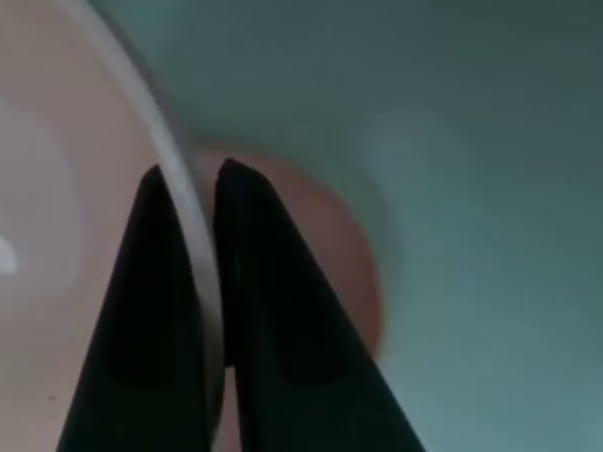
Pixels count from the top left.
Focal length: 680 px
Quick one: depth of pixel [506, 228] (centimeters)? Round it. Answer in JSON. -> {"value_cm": 28}
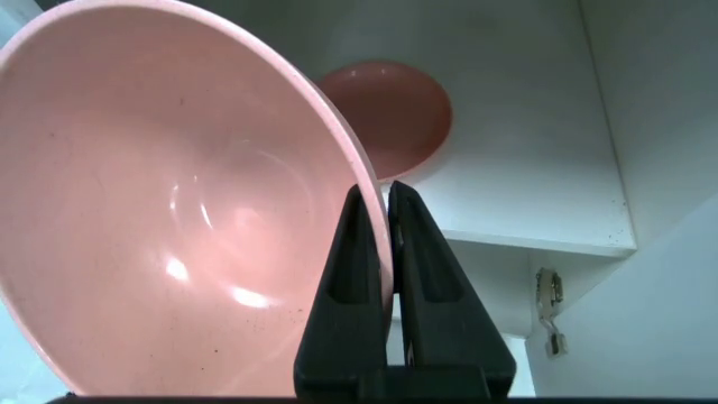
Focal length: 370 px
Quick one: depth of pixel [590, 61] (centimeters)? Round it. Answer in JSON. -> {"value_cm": 38}
